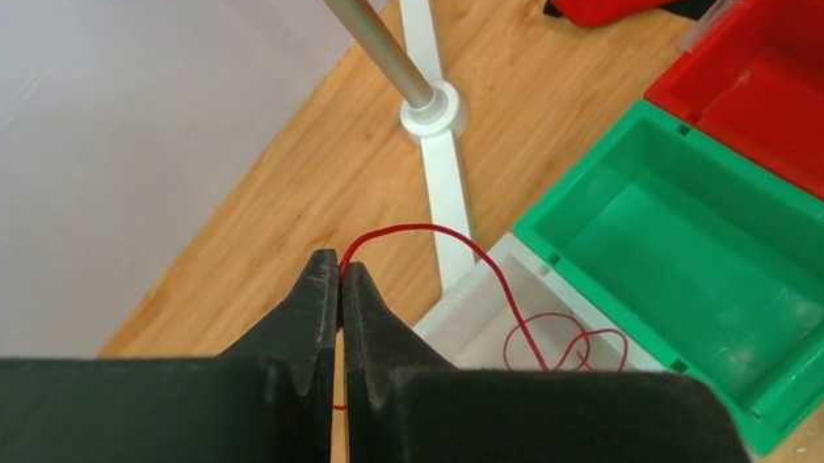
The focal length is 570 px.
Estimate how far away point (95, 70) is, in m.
0.457
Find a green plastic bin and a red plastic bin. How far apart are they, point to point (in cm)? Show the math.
Green plastic bin: pixel (738, 276), depth ≈ 37.0 cm
Red plastic bin: pixel (781, 81), depth ≈ 39.8 cm
Offset in the image plane ≈ 14.3 cm
Depth offset = 39.8 - 37.0 = 2.8 cm
Total distance = √(offset in the image plane² + depth offset²) = √(14.3² + 2.8²) = 14.6 cm
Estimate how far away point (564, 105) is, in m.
0.472
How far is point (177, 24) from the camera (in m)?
0.478
